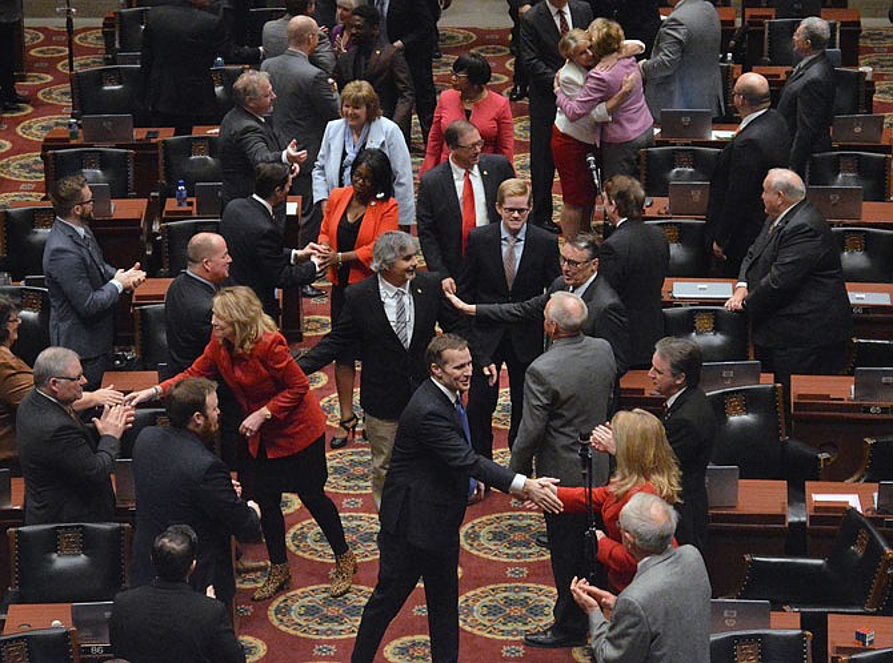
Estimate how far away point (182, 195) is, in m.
19.375
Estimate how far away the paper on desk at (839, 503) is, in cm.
1381.2
